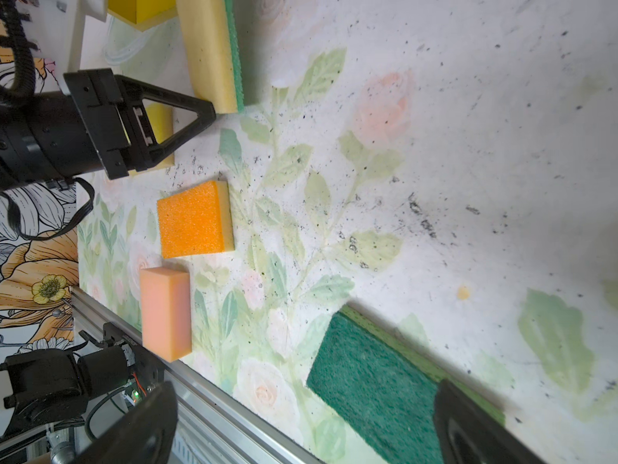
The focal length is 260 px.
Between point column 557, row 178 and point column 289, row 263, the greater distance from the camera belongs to point column 289, row 263.
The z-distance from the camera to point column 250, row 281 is two hundred sixty-nine millimetres.
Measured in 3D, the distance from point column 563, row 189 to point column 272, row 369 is two hundred fifty-five millimetres.
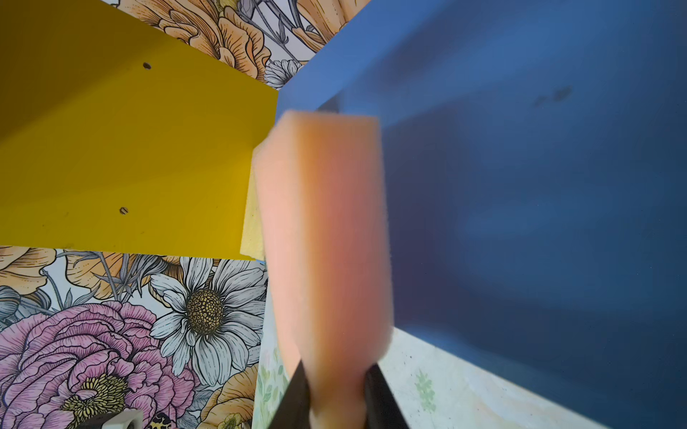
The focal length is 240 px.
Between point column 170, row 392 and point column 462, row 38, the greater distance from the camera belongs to point column 170, row 392.
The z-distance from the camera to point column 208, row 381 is five hundred seventy-nine millimetres.
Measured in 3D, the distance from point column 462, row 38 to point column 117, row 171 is two hundred seventy-seven millimetres.
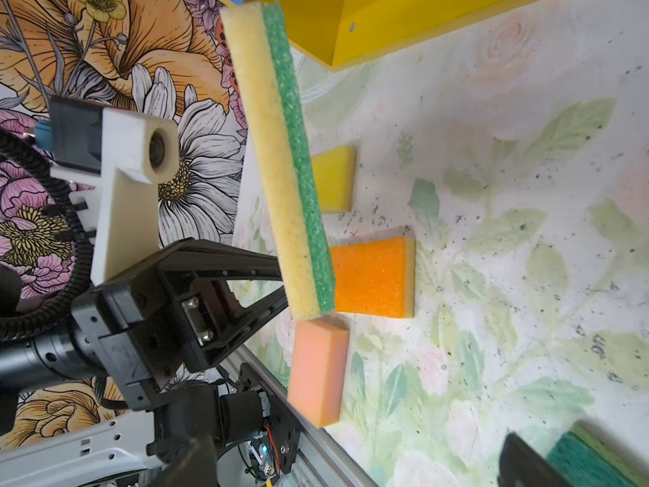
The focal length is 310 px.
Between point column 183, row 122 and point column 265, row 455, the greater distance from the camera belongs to point column 183, row 122.
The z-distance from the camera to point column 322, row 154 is four hundred three millimetres.
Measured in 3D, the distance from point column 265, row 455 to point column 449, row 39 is five hundred twenty-two millimetres.
